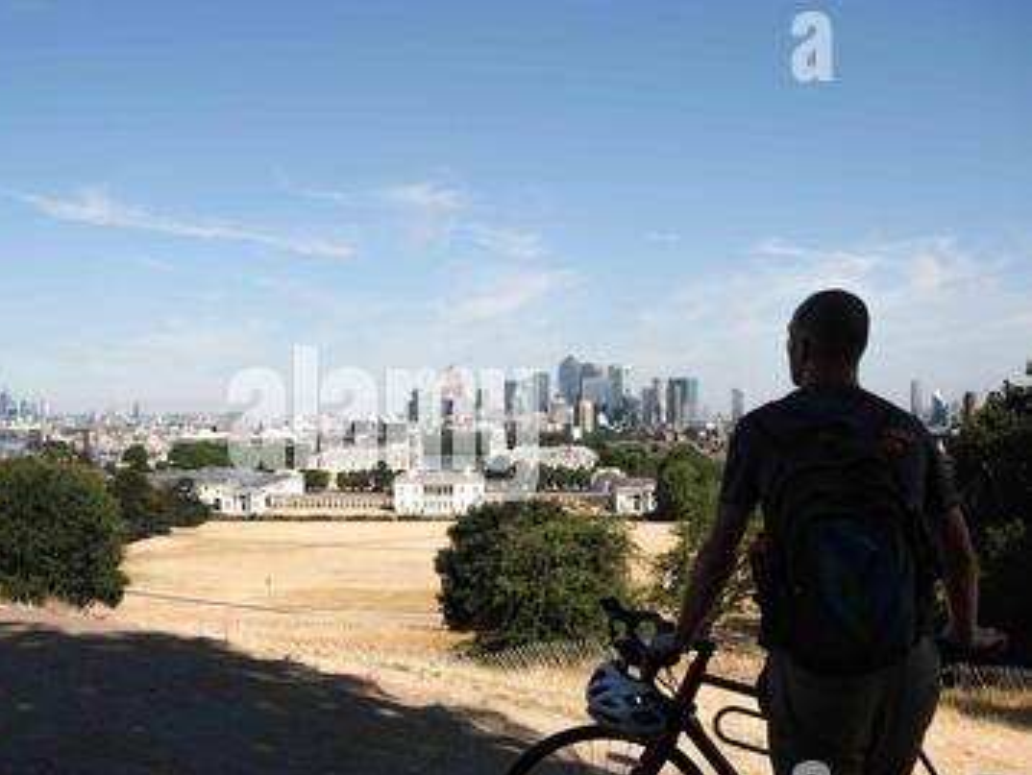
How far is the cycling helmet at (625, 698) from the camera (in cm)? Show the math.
Edge pixels: (591, 674), (661, 731)
True size ~ 32.8 cm
Size in the image = sqrt((661 - 591)**2 + (731 - 674)**2) = 90 px
Focal length ~ 1070 px
Distance from the camera = focal length * true size / size in the image = 1070 * 32.8 / 90 = 390.0 cm
